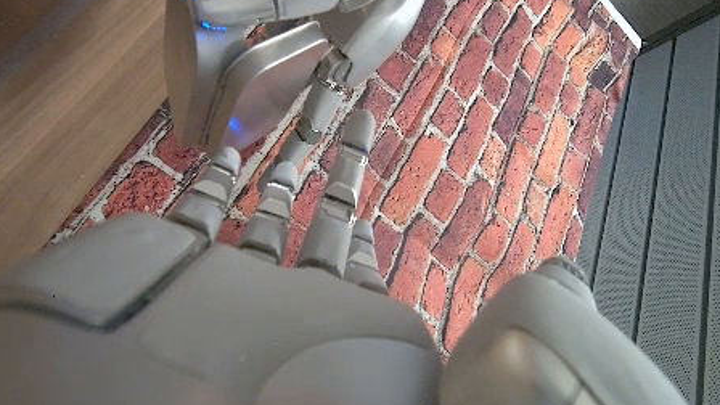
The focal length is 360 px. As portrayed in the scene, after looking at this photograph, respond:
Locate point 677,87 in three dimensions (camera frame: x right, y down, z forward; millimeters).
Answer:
(1494, -502, 1656)

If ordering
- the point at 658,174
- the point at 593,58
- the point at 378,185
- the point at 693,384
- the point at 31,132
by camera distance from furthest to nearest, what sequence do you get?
the point at 658,174 → the point at 693,384 → the point at 593,58 → the point at 378,185 → the point at 31,132

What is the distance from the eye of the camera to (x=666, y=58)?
1790mm

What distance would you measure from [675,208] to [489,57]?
45.54 inches

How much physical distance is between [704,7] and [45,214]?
2.575 meters

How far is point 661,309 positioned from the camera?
4.135ft

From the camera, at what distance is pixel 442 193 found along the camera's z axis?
0.679 meters

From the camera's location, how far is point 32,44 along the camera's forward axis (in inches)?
9.55

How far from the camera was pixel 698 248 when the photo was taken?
1.252 m

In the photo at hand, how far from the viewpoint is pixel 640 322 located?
1293mm

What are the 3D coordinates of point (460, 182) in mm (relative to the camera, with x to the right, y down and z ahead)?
(197, -38, 698)

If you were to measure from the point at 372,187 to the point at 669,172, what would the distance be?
1.532 meters

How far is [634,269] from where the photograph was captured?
141.2cm

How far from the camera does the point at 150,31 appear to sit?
0.367 metres

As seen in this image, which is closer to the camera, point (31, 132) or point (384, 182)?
point (31, 132)

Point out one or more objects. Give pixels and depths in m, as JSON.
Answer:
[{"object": "tin", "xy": [235, 68], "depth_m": 0.155}]

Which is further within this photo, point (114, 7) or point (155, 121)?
point (155, 121)

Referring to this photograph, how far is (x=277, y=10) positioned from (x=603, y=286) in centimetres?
173.4
